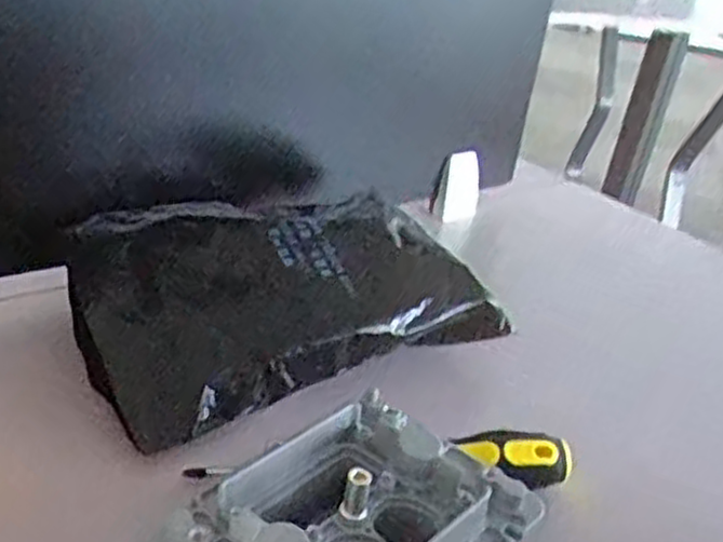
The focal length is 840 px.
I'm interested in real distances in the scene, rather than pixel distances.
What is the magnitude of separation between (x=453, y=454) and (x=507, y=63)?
0.48 metres

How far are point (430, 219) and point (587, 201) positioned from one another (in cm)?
16.1

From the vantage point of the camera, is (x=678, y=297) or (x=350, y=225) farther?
(x=678, y=297)

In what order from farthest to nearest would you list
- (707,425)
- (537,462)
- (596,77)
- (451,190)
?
(596,77) → (707,425) → (451,190) → (537,462)

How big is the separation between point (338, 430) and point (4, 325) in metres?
0.22

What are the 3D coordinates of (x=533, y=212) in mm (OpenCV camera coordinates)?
(166, -57, 817)

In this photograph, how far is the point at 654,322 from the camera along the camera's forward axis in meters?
0.89

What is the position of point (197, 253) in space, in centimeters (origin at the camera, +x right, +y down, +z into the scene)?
(-10.2, -1.1, 51.5)

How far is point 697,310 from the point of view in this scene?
2.900 feet

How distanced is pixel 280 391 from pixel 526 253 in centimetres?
42.8

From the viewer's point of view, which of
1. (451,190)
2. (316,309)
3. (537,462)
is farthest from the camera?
(451,190)

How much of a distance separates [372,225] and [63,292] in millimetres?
202

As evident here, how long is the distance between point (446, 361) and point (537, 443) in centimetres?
14.7

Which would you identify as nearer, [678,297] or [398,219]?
[398,219]

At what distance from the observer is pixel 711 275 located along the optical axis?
0.84m

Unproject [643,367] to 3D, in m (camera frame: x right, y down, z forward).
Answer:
(0.310, 0.107, 0.937)

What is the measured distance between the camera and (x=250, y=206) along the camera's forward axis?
1.912ft

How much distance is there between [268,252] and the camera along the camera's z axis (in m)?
0.52

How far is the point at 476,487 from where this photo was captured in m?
0.39

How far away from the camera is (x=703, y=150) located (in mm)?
2128

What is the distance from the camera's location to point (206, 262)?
0.52m

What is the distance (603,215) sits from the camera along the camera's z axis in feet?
2.71

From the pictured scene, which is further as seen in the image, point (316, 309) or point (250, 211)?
point (250, 211)
